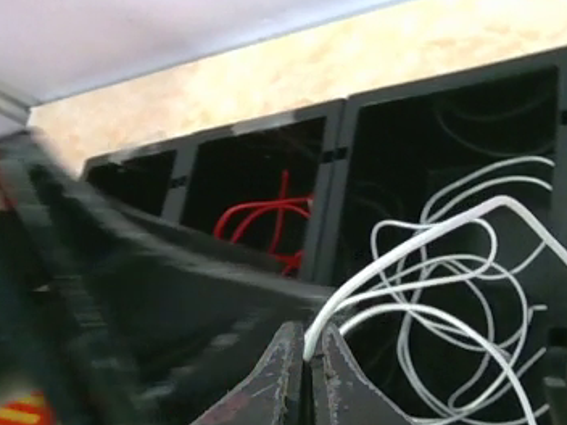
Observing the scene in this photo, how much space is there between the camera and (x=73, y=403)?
17.1cm

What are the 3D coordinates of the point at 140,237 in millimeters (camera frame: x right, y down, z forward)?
(-39, 7, 176)

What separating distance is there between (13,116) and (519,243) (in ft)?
2.28

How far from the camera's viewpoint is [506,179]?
1.077ft

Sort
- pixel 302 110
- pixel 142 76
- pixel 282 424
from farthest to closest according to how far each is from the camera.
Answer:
pixel 142 76 > pixel 302 110 > pixel 282 424

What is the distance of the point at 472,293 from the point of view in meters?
0.32

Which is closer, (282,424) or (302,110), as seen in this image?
(282,424)

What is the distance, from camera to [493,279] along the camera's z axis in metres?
0.32

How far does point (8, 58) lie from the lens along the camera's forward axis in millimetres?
729

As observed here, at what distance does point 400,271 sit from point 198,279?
0.17m

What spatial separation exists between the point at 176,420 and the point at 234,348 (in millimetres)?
27

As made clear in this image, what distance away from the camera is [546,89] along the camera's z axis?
27.2cm

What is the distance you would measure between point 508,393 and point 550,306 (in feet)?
0.26

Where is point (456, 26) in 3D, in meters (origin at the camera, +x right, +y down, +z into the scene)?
(0.112, -0.120, 0.407)

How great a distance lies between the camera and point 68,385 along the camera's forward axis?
0.560 feet

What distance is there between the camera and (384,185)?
32.7 cm

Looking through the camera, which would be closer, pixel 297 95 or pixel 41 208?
pixel 41 208

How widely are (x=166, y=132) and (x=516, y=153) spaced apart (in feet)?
1.12

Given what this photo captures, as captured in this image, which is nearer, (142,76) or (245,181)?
(245,181)

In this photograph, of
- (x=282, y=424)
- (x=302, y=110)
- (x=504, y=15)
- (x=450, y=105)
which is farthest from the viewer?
(x=504, y=15)

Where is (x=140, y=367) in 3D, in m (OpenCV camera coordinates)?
(-0.039, 0.042, 0.172)

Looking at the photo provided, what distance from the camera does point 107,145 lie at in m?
0.65
